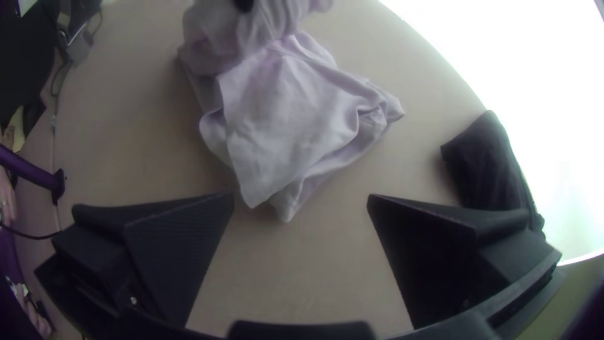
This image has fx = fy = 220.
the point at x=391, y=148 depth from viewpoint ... 10 inches
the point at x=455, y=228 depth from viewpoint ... 2 inches
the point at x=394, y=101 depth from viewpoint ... 9 inches
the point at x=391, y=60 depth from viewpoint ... 12 inches
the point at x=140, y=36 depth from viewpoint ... 12 inches
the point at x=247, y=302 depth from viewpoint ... 7 inches
